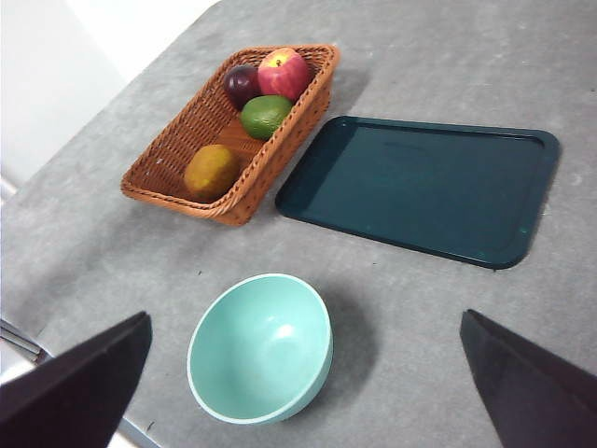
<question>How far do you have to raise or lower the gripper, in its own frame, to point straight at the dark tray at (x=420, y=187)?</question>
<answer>4.9 cm down</answer>
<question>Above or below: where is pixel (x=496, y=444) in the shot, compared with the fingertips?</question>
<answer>below</answer>
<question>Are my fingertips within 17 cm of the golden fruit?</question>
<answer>no</answer>
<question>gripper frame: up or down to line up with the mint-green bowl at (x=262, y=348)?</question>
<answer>down</answer>
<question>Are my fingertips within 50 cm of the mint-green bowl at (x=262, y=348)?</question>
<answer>yes</answer>
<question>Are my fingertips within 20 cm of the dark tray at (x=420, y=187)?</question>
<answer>no</answer>
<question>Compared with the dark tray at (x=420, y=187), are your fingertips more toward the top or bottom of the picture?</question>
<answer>bottom</answer>
